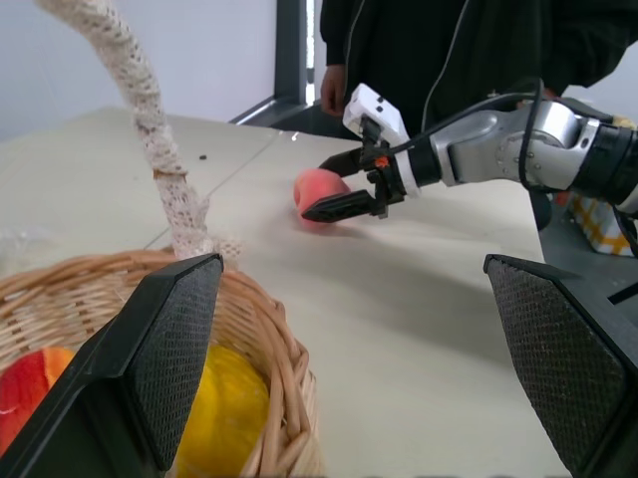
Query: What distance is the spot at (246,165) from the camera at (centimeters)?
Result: 58.1 centimeters
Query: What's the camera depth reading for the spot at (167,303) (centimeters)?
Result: 7.1 centimeters
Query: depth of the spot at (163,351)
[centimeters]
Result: 6.8 centimeters
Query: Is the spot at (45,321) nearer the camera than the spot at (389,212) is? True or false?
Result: True
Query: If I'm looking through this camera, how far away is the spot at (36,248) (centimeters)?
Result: 38.2 centimeters
